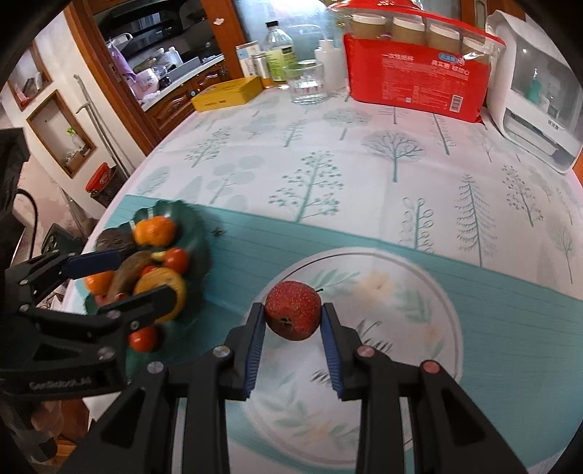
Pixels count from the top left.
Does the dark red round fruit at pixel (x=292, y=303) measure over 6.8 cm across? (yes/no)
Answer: No
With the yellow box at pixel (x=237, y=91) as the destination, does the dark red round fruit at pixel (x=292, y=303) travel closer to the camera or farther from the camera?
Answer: Farther
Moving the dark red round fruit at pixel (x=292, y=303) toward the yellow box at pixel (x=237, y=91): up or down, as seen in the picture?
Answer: Up
